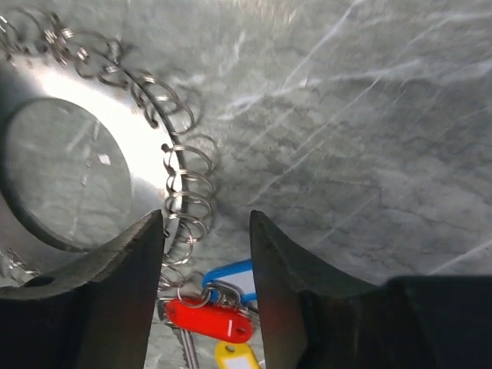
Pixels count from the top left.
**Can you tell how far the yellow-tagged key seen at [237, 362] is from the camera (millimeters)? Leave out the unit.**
193

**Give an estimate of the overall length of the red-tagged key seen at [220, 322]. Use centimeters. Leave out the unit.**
5.0

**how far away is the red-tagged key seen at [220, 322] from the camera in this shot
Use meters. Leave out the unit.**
0.183

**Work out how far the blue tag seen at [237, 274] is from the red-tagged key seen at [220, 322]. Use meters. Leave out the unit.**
0.031

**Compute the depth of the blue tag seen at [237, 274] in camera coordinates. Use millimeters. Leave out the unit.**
174

